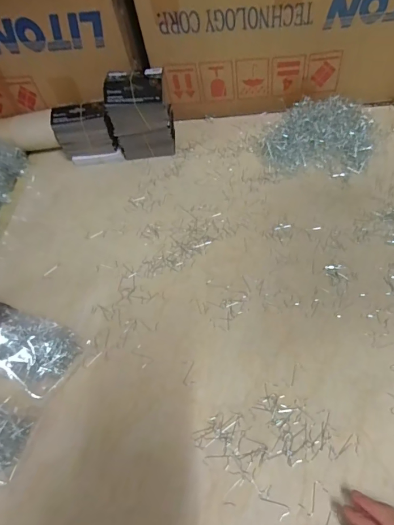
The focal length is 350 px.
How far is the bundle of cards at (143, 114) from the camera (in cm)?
64.7
